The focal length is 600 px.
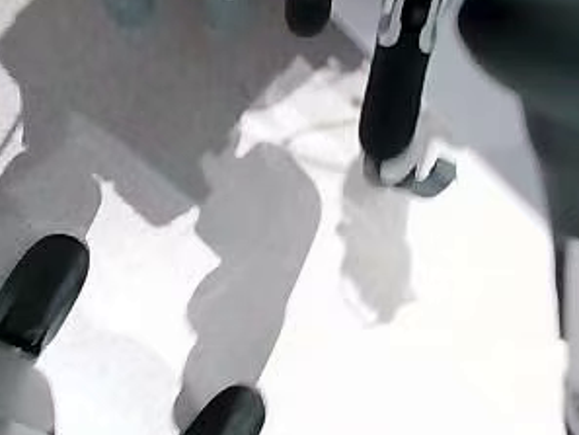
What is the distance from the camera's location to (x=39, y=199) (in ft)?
2.077

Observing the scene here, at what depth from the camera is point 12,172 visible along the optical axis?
0.620 metres

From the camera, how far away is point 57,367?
64.5cm

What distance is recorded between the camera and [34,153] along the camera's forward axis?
0.626 meters
